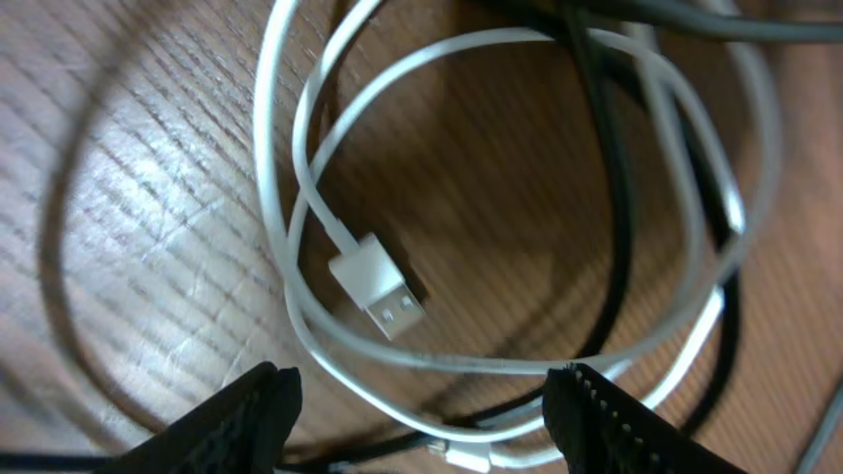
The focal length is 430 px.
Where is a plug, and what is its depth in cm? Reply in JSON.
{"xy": [364, 270], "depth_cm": 10.9}
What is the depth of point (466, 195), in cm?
10.8
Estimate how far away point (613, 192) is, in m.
0.12
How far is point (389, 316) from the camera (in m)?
0.12
